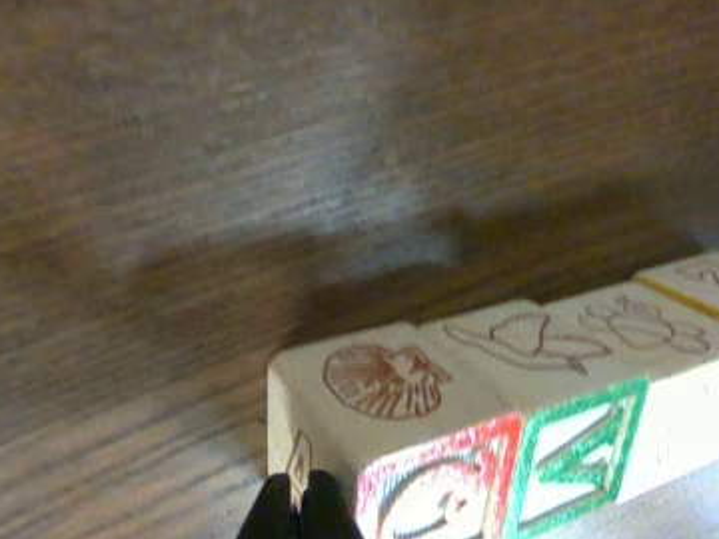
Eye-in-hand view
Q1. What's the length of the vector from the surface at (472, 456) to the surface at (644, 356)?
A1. 0.04 meters

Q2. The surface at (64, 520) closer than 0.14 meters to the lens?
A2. yep

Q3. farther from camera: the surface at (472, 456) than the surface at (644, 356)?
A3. nope

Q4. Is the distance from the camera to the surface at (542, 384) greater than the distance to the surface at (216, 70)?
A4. yep

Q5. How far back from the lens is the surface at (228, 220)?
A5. 0.10 meters

